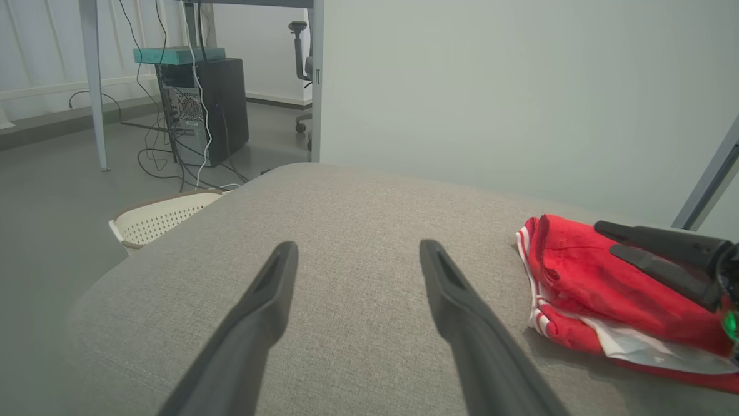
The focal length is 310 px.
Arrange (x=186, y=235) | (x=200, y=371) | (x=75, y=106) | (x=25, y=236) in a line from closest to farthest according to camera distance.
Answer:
(x=200, y=371) → (x=186, y=235) → (x=25, y=236) → (x=75, y=106)

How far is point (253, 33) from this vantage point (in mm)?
2900

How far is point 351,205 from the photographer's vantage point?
43.7 cm

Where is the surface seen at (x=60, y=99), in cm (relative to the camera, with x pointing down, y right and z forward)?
(-70.9, -200.4, 190.3)

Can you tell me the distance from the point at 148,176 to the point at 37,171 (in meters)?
0.629

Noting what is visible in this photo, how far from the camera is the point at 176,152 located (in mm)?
1497

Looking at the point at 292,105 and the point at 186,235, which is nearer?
the point at 186,235

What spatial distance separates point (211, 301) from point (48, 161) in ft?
7.325

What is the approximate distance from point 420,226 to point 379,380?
0.213m

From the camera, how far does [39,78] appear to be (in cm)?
173.0

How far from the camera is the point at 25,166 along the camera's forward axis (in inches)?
62.49

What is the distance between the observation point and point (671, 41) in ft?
2.081

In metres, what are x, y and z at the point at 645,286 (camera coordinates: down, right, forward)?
(0.069, 0.241, 0.258)

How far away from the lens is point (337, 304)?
0.272 m

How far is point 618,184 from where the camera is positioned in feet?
2.485

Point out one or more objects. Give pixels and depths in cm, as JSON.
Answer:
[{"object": "garment", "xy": [589, 283], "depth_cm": 27.3}, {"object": "computer tower", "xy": [204, 107], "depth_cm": 138.7}]

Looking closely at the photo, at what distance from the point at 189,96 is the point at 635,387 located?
1603 millimetres

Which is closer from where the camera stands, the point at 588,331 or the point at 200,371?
the point at 200,371
